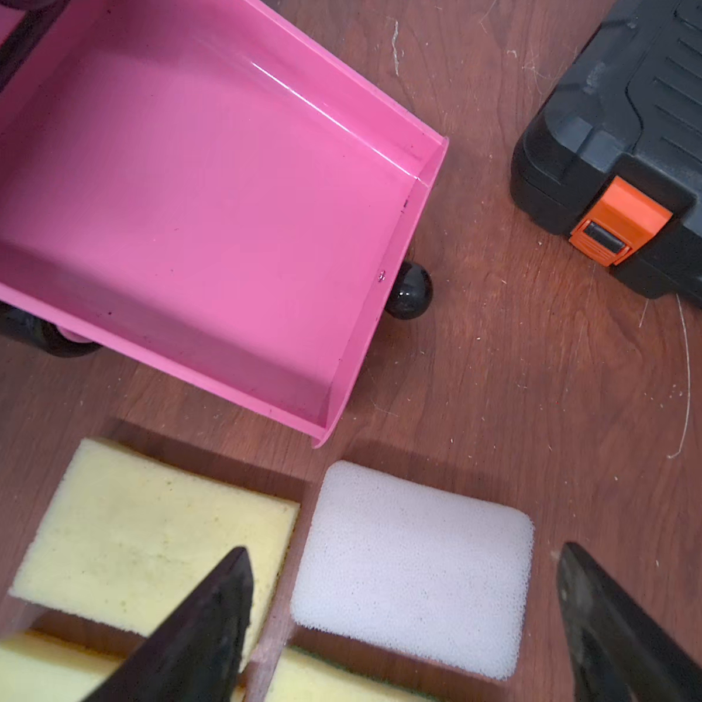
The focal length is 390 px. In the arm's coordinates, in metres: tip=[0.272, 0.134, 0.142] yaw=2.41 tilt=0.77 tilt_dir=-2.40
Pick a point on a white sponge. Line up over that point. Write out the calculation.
White sponge: at (417, 559)
Going straight down, the gripper lands at: (389, 519)
Error right in the picture ≈ 0.014 m
Error up in the picture ≈ -0.017 m
Picture right, in the arm's axes = (cos(yaw), sin(yaw)) = (cos(2.41), sin(2.41)) = (-0.744, 0.668)
Picture up, in the arm's axes = (-sin(yaw), cos(yaw)) = (-0.668, -0.744)
Move = error right × picture right + error up × picture up = 0.014 × (-0.744, 0.668) + (-0.017) × (-0.668, -0.744) = (0.001, 0.022) m
New position = tip + move = (0.272, 0.134) + (0.001, 0.022) = (0.273, 0.156) m
Distance to move = √(0.001² + 0.022²) = 0.022 m
Lined up before moving (within 0.02 m)? 0.022 ≥ 0.02, so no
